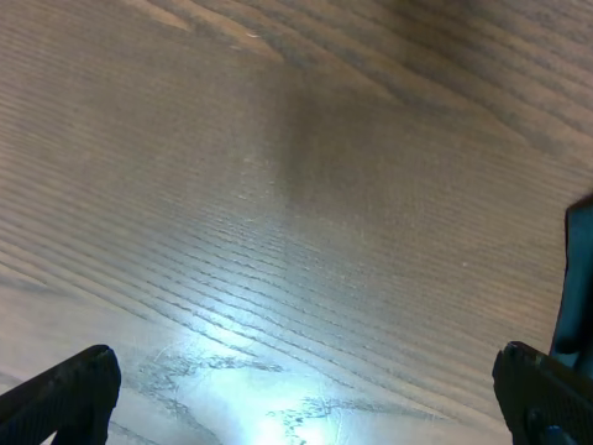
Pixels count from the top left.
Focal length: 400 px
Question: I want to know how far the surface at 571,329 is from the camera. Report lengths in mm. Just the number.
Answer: 248

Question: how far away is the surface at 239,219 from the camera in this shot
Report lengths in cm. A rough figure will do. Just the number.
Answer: 25

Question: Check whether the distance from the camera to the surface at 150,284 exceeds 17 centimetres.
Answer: Yes

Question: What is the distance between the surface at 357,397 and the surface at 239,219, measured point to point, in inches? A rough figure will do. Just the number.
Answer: 5

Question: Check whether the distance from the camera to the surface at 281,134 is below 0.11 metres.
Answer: No

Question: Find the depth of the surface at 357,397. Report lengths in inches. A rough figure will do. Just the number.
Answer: 10

